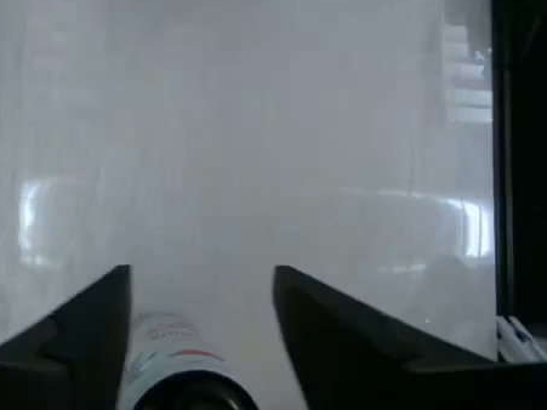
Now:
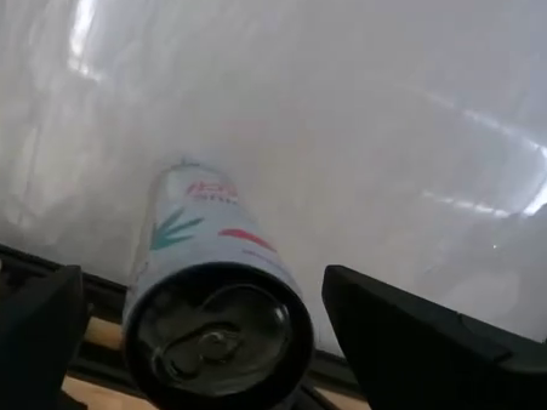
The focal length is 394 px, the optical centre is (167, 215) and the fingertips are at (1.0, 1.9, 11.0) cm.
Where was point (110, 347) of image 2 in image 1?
out of view
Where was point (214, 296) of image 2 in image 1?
[180, 400]
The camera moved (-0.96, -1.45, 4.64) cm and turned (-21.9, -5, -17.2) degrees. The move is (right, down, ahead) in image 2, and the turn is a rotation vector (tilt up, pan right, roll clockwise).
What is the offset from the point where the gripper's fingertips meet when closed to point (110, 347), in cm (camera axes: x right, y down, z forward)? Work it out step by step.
Same point in image 1: out of view, so can't triangulate
Estimated depth ≈ 27.2 cm
Right of the camera = (x − centre x) × depth ÷ focal length = (110 − 167) × 27.2 ÷ 394 = -3.9 cm
Down from the camera = (y − centre y) × depth ÷ focal length = (347 − 215) × 27.2 ÷ 394 = 9.1 cm
From the fingertips = (right, down, depth) − fingertips = (-3.9, 9.1, 27.2) − (1.0, 1.9, 11.0) = (-4.9, 7.2, 16.2) cm
Between the fingers? no
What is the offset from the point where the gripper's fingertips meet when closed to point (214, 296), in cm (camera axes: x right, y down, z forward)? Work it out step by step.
Same point in image 1: (180, 400)
Lens distortion: small
With the camera's turn undone = (180, 400) rotated by (21.9, 5, 17.2) degrees = (183, 240)
Parallax in y = 240 − 296 = -56 px
Pixels from centre = 240 − 215 = 25 px
Depth = (focal length × move down − pixels from centre × move ahead) ÷ parallax = (394 × (-1.45) − 25 × 4.64) ÷ (-56) = (-571.3 − 116) ÷ (-56) = -687.3 ÷ (-56) = 12.3 cm
Right of the camera = (x − centre x) × depth ÷ focal length = (214 − 167) × 12.3 ÷ 394 = 1.5 cm
Down from the camera = (y − centre y) × depth ÷ focal length = (296 − 215) × 12.3 ÷ 394 = 2.5 cm
From the fingertips = (right, down, depth) − fingertips = (1.5, 2.5, 12.3) − (1.0, 1.9, 11.0) = (0.5, 0.6, 1.3) cm
Between the fingers? maybe
